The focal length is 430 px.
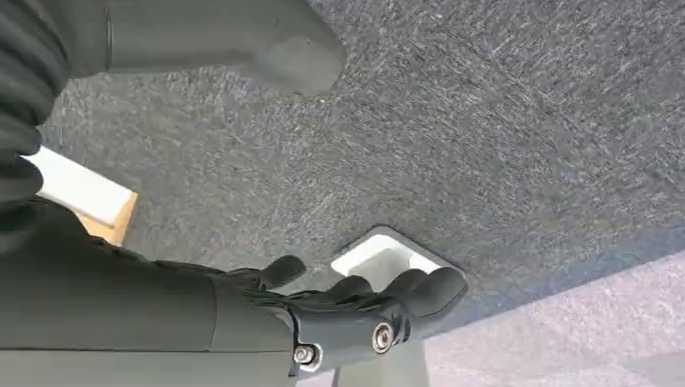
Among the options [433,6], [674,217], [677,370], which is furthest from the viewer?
[677,370]

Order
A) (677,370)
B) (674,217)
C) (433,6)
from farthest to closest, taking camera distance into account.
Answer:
(677,370), (674,217), (433,6)

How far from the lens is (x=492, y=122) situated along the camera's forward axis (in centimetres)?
80.5

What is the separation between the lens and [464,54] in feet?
2.36

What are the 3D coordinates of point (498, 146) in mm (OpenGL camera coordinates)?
(304, 92, -843)

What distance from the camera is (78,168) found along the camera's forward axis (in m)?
1.02

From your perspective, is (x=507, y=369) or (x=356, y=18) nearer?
(x=356, y=18)

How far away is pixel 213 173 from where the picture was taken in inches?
39.32

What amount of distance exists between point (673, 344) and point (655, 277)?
1.314 ft

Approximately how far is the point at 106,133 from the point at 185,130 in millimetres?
188

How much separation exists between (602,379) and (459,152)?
1.20 metres

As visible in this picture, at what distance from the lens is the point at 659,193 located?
872 mm

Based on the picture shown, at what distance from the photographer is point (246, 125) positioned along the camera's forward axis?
89.7 centimetres

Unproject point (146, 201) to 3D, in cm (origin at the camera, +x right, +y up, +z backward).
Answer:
(-49.1, -2.0, -109.0)

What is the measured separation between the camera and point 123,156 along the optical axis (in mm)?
1000

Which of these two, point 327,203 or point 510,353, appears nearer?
point 327,203

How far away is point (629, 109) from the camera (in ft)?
2.44

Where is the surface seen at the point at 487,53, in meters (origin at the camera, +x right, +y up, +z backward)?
(0.237, 0.230, -0.710)

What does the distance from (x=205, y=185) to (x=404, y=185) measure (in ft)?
1.53

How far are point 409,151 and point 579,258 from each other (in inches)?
21.16

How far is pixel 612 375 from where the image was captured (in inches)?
57.75

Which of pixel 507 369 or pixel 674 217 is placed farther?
pixel 507 369

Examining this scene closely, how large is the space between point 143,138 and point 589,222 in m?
1.01
